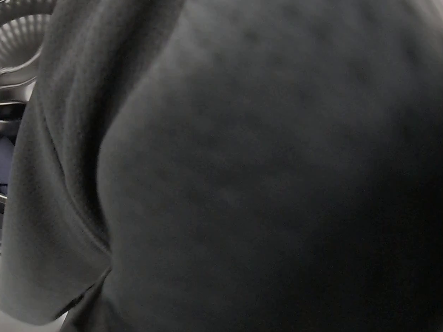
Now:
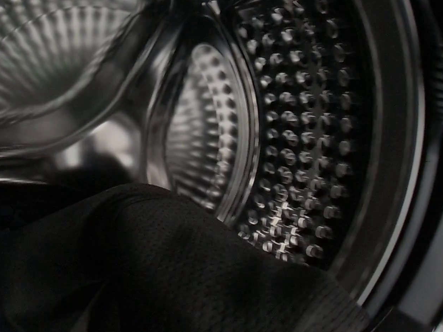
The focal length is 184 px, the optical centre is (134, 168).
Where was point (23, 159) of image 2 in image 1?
[2, 92]
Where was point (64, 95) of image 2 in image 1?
[23, 60]
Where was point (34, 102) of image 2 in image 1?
[8, 64]
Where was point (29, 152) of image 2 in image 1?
[5, 88]
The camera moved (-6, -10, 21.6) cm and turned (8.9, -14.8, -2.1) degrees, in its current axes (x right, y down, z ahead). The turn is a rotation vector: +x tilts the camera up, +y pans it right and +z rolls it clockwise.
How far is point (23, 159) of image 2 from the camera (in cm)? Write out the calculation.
Same point in image 1: (2, 92)
Lens distortion: too large to triangulate
Estimated depth: about 17.1 cm
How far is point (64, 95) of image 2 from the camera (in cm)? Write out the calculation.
Same point in image 1: (23, 60)
Lens distortion: too large to triangulate
Estimated depth: about 16.6 cm
